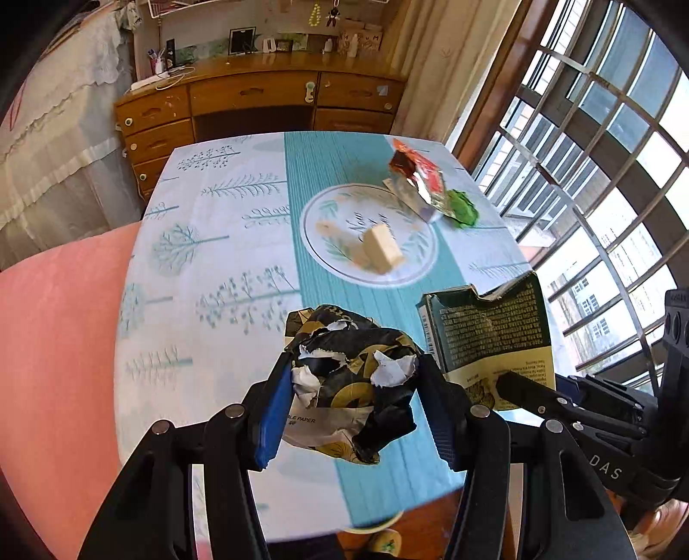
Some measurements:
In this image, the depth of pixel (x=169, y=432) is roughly 61 mm.
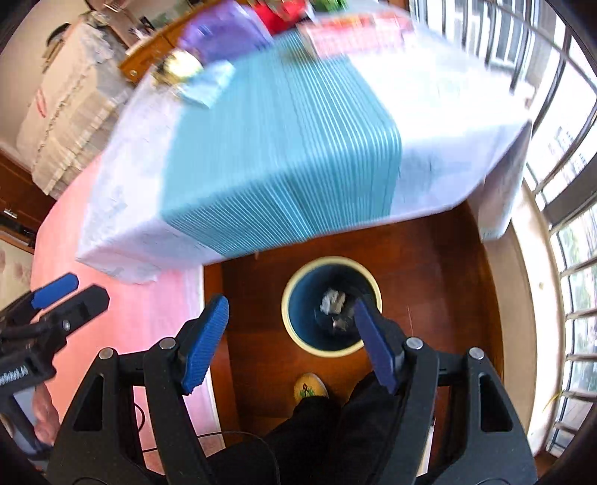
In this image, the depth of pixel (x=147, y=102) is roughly 358 mm.
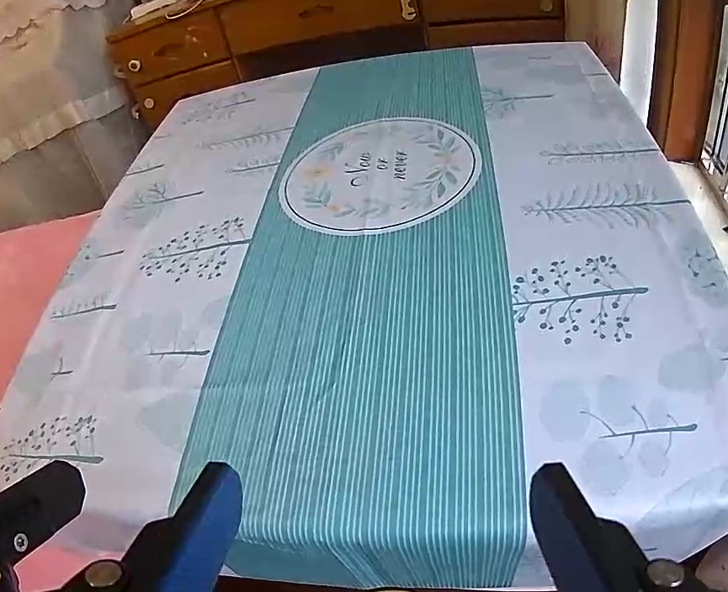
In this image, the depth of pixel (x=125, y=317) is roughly 458 mm.
